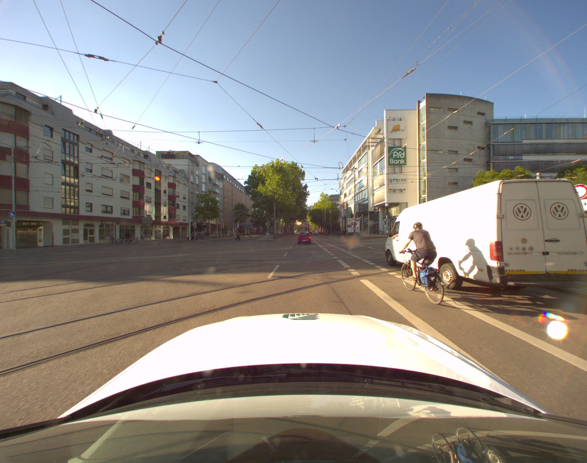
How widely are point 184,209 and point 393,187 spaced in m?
50.4

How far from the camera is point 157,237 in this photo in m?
46.3

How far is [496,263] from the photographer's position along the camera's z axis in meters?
4.40

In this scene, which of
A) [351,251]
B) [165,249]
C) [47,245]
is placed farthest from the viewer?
[47,245]

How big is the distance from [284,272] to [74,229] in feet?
114

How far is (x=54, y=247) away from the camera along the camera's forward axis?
76.3 feet

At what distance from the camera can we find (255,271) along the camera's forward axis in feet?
28.2

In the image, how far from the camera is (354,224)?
3774 centimetres

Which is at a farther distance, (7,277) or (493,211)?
(7,277)

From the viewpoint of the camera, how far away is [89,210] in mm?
30931

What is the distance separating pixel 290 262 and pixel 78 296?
25.5ft

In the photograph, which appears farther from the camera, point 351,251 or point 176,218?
point 176,218

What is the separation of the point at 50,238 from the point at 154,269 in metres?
28.9

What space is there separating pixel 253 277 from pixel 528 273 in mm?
6791

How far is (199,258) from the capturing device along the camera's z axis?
13.1 meters

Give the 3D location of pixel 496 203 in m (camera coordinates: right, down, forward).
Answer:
(4.04, -0.53, 4.46)

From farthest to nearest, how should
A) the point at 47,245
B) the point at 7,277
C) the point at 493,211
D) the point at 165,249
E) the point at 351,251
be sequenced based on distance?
the point at 47,245, the point at 165,249, the point at 351,251, the point at 7,277, the point at 493,211

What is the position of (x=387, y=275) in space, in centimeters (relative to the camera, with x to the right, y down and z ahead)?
(310, 155, 755)

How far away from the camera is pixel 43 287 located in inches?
253

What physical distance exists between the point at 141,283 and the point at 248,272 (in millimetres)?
3287

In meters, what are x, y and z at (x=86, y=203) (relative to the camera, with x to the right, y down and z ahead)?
(-29.20, -3.69, 30.32)

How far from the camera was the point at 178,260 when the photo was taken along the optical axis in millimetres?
12083
